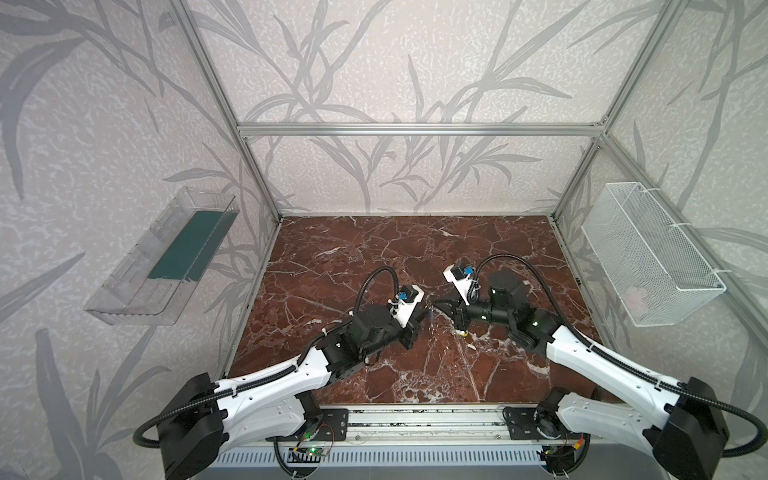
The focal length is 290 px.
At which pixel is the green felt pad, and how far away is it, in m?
(197, 244), 0.654 m
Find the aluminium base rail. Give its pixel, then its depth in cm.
(473, 423), 77.0 cm
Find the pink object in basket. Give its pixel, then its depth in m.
(634, 297), 0.758 m
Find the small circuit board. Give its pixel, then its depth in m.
(297, 455), 0.737 m
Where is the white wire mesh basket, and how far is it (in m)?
(658, 284), 0.771 m
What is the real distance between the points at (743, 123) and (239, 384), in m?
1.062
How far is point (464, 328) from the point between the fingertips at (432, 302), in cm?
11.1
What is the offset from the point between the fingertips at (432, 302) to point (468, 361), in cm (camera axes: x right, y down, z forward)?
11.7, 19.7, 12.3
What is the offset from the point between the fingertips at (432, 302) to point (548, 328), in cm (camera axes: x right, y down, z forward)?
20.2, 1.0, -18.2
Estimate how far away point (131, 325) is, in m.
0.624
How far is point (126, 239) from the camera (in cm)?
60.6
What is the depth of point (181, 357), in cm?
75.7
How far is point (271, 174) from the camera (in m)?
1.114
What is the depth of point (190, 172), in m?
0.786
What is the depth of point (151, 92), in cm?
66.5
